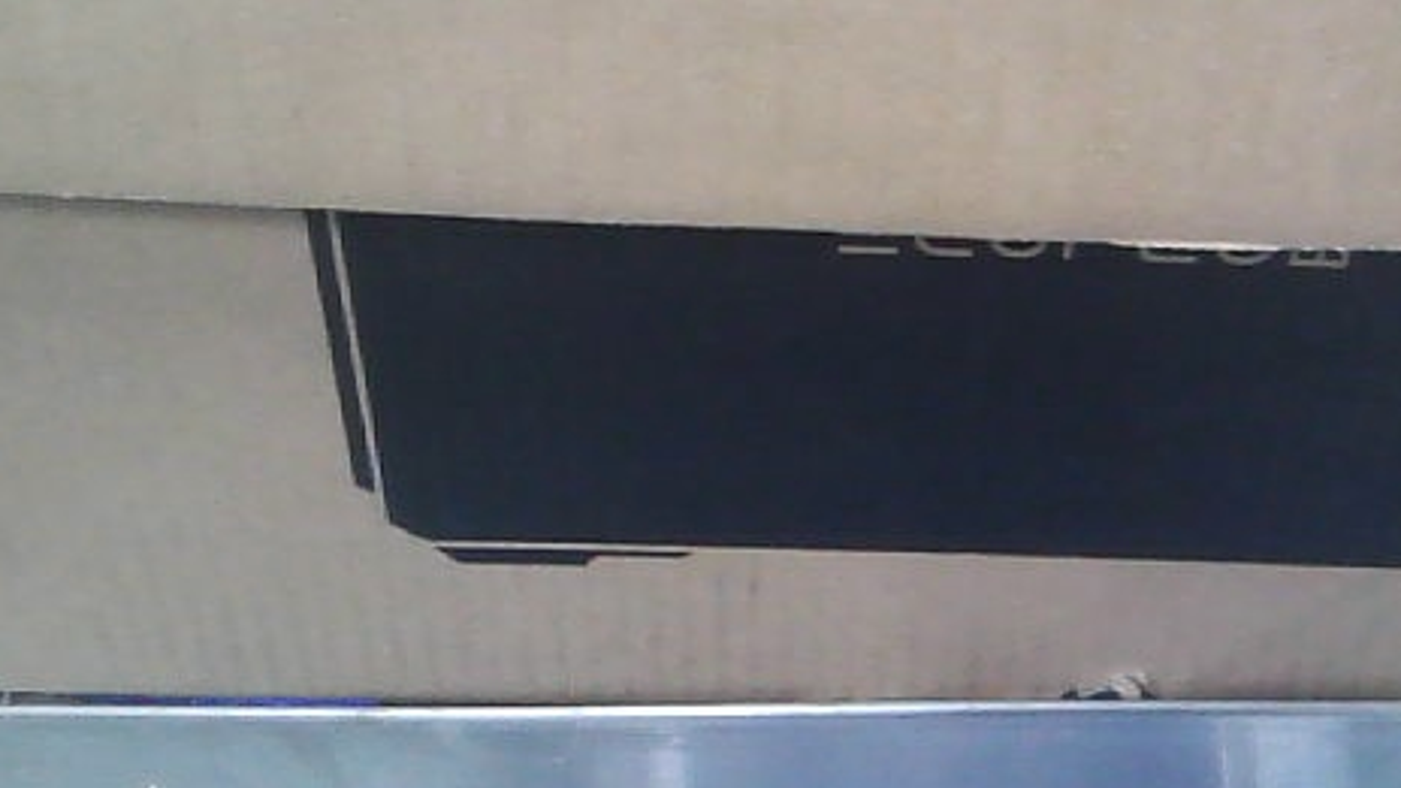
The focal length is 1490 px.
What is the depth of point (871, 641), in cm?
28.6
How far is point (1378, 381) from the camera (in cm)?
25.6
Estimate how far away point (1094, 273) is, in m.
0.244
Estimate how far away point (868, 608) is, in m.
0.282
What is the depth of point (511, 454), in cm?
26.1
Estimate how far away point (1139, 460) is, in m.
0.263
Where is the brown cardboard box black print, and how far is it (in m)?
(508, 230), 0.240 m
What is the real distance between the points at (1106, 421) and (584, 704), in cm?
12.0
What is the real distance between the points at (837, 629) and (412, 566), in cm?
8.0
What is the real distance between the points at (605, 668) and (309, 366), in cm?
8.4
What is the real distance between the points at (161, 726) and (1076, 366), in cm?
19.6
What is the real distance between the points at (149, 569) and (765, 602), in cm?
11.4
